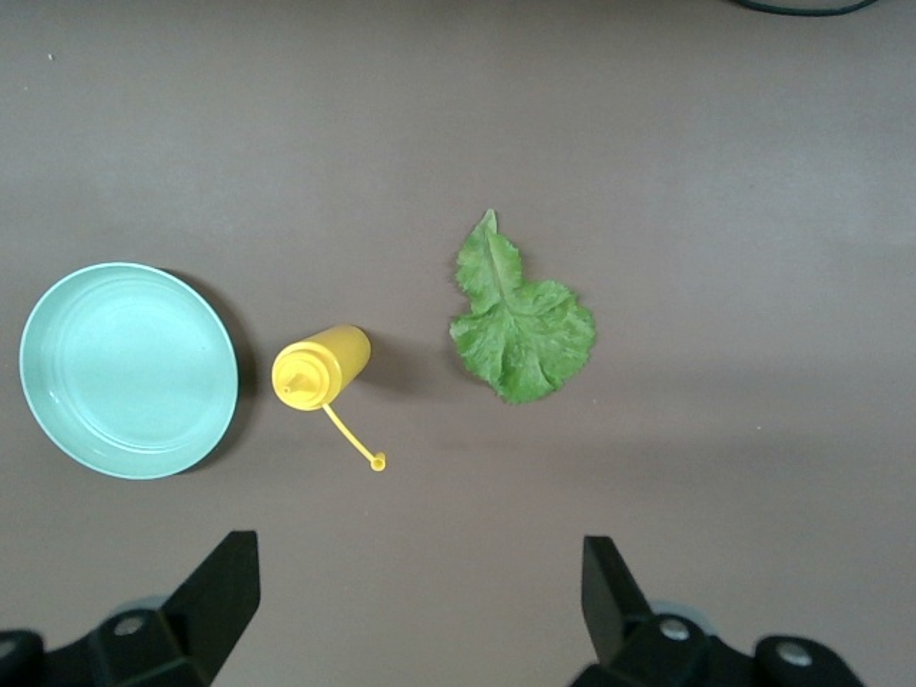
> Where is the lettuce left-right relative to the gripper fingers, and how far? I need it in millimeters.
right by 64
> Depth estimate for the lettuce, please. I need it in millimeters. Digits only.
496
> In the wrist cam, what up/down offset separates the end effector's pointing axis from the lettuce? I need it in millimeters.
up by 39
